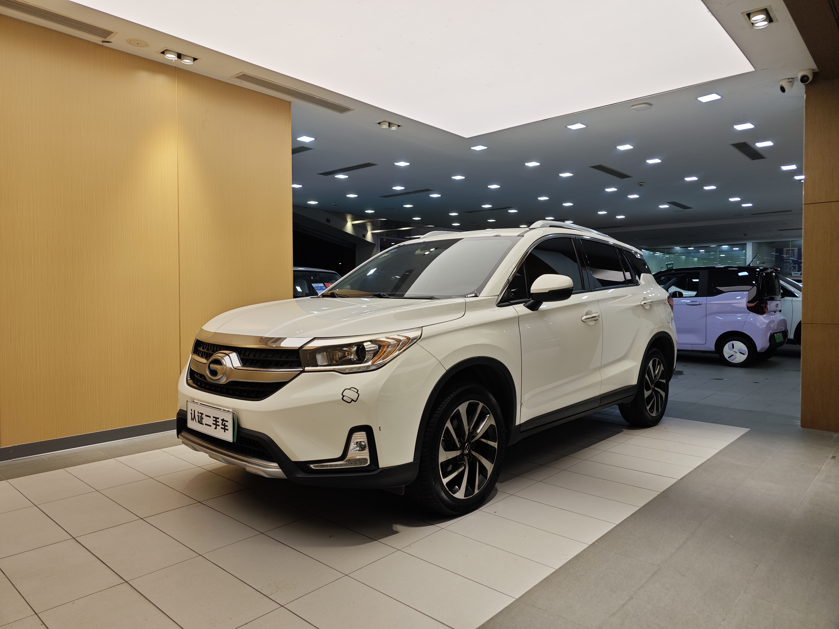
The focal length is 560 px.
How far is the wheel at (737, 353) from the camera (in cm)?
889.5
